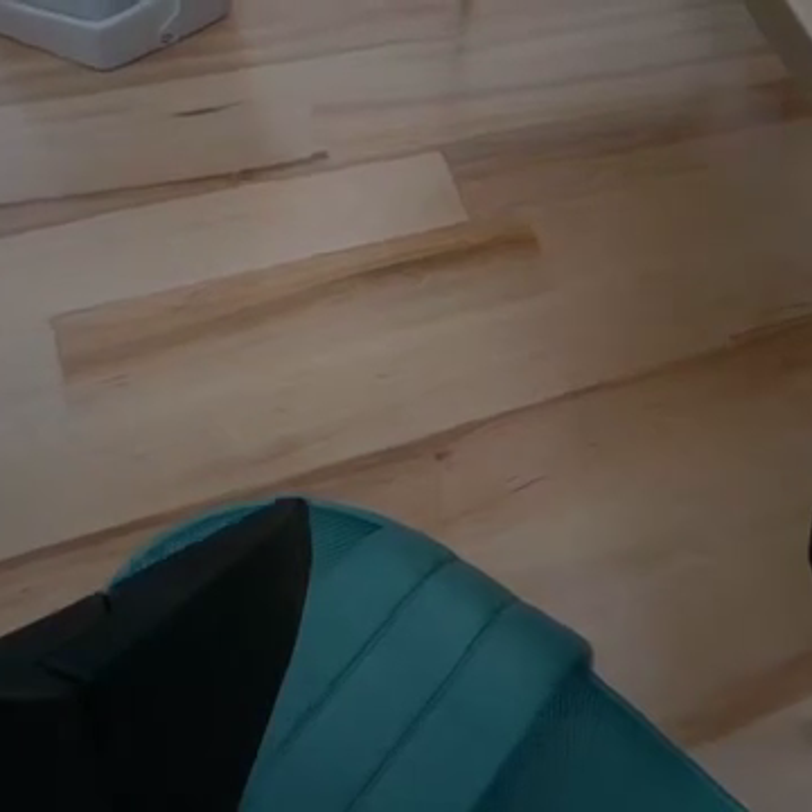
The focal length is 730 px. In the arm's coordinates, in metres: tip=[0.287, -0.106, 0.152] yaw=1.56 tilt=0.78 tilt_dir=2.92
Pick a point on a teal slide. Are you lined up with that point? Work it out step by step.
Teal slide: at (449, 711)
Spot straight below the gripper: (454, 630)
Gap right in the picture: about -0.002 m
Gap up in the picture: about -0.022 m
Picture right, in the arm's axes = (cos(yaw), sin(yaw)) = (cos(1.56), sin(1.56)) = (0.011, 1.000)
Picture up, in the arm's axes = (-sin(yaw), cos(yaw)) = (-1.000, 0.011)
Move = gap right * picture right + gap up * picture up = -0.002 * (0.011, 1.000) + (-0.022) * (-1.000, 0.011) = (0.022, -0.002) m
New position = tip + move = (0.287, -0.106) + (0.022, -0.002) = (0.309, -0.108) m
Length of the move = sqrt(0.022^2 + (-0.002)^2) = 0.022 m
Lined up (within 0.02 m)? 0.022 >= 0.02, so no
